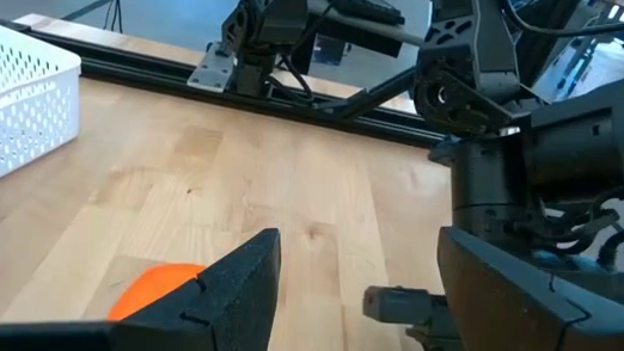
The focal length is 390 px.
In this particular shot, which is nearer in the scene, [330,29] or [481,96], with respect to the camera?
[481,96]

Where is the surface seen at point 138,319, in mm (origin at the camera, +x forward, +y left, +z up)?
(61, 27, -23)

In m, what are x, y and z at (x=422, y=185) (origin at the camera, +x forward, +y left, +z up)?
(0.500, -0.144, -0.013)

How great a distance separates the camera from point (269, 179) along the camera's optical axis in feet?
1.43

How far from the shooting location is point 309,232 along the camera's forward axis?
15.09 inches

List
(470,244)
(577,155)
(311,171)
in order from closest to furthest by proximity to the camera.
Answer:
(470,244) < (577,155) < (311,171)

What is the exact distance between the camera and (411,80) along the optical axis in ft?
1.69

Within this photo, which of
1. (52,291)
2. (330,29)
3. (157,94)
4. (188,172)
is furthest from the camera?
(330,29)

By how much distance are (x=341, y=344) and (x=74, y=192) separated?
0.887 feet

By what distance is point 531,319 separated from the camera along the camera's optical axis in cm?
6.6

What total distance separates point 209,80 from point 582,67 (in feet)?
13.74

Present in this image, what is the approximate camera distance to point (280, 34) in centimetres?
49.7

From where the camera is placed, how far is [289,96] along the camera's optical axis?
570 mm

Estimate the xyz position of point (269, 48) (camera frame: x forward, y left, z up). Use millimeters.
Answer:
(520, 57, 171)

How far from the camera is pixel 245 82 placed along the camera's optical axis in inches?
21.20

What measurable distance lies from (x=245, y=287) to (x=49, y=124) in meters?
0.38

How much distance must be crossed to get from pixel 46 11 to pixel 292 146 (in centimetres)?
301.1

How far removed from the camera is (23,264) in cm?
28.8

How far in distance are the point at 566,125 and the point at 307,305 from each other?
0.739 ft

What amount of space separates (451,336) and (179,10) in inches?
142.78

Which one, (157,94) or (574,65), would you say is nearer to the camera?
(157,94)

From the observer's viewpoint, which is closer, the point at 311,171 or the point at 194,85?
the point at 311,171

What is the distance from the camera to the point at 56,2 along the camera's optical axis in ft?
9.25
